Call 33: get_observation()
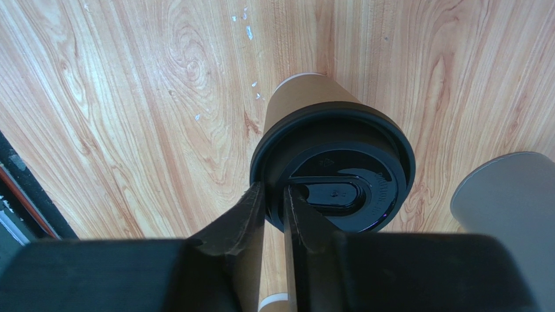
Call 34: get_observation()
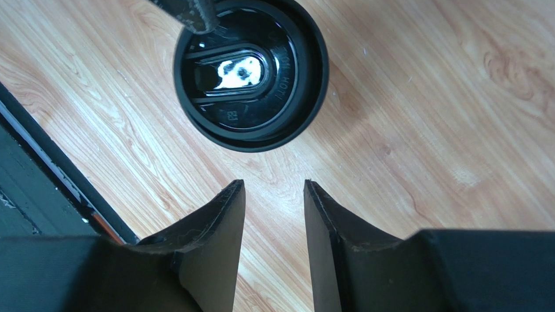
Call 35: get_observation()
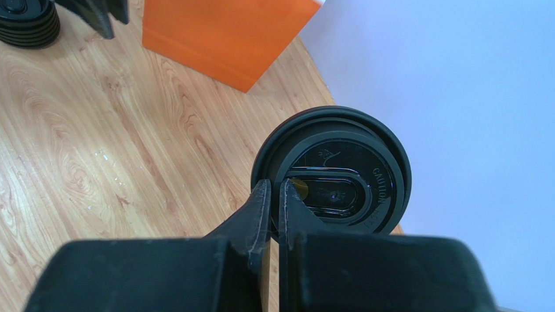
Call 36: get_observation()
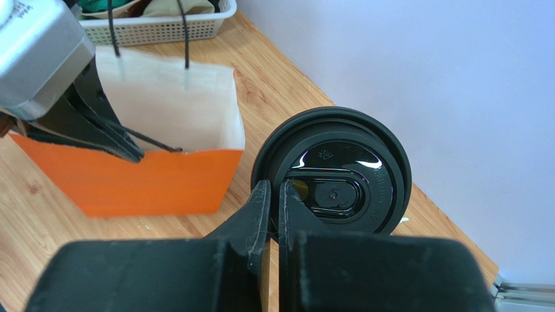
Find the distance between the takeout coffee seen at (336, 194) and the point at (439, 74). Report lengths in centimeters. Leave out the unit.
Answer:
43.8
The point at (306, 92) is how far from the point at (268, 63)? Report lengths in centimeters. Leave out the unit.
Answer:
11.8
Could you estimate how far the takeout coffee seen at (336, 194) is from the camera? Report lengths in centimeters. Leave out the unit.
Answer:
14.8
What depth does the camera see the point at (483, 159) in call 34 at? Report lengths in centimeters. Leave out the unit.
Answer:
22.5
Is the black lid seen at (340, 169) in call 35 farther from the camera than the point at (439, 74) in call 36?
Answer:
Nope.
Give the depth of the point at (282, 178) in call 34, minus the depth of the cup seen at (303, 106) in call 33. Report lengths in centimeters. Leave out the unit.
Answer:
12.3
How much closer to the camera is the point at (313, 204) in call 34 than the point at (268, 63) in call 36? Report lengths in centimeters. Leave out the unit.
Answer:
58.6
